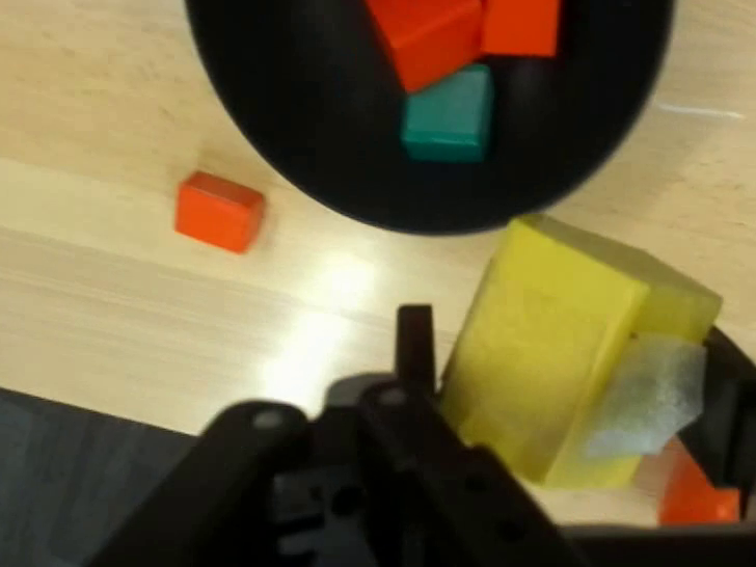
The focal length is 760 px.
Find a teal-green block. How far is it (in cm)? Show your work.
Location: (449, 116)
Edge pixels: (404, 113), (491, 113)
Span in pixels = 491 - 404 = 87 px
Real span ~ 3.6 cm
Distance from the camera = focal length * real span / span in pixels = 760 * 3.6 / 87 = 31.4 cm
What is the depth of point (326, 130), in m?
0.32
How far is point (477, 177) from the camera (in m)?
0.32
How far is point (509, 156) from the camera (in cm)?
32.1
